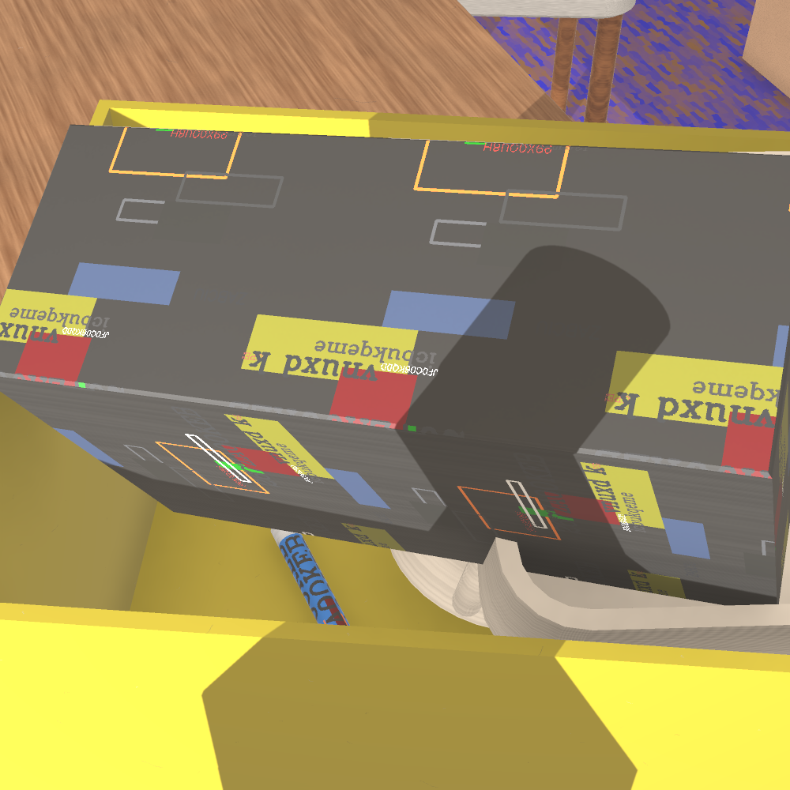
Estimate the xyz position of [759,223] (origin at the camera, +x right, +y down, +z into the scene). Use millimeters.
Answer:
(70, -33, 234)

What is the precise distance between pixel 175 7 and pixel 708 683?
24.67 inches

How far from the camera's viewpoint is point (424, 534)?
1.032 feet

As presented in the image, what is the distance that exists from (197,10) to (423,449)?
1.958ft

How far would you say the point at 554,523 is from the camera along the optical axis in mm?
275

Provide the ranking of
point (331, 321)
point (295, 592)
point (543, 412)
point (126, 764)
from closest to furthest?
1. point (543, 412)
2. point (331, 321)
3. point (126, 764)
4. point (295, 592)

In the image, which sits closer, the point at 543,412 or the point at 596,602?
the point at 543,412

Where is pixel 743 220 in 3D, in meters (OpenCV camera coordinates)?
(0.067, -0.033, 0.235)

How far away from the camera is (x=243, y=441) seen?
27.4 centimetres

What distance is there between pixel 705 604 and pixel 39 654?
0.18 metres

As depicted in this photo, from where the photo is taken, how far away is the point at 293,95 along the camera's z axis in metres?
0.71

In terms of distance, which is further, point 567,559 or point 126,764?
point 126,764

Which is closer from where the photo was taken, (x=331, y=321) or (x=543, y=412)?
(x=543, y=412)

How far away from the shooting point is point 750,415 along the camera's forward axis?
219 mm

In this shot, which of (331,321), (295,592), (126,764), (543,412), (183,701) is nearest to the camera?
(543,412)

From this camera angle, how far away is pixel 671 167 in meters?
0.24

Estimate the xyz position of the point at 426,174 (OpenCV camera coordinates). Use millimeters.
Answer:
(7, -47, 260)

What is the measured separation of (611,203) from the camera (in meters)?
0.24

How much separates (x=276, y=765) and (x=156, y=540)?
7.46 inches

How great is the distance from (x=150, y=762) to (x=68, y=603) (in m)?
0.09

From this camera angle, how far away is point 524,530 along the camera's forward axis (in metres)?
0.29

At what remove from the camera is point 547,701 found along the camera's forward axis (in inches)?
11.10

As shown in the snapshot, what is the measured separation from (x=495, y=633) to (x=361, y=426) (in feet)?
0.37
